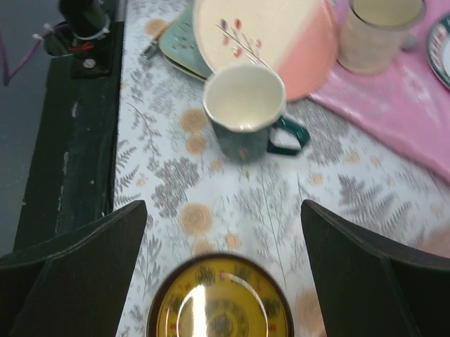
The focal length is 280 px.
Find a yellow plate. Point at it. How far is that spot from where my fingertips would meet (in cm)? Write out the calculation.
Where the fingertips would meet: pixel (222, 207), depth ≈ 14.9 cm
Yellow plate: pixel (219, 298), depth ≈ 30.1 cm
Ahead = object depth − fingertip depth = 30.1 − 14.9 = 15.2 cm
Right of the fingertips ≈ -0.5 cm
Down from the fingertips ≈ 12.0 cm
Total distance = √(ahead² + right² + down²) = √(15.2² + (-0.5)² + 12.0²) = 19.4 cm
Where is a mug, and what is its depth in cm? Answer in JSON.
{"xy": [246, 108], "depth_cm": 28.1}
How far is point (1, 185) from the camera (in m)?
0.39
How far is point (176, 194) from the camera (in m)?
0.36
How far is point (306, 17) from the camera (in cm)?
40.2
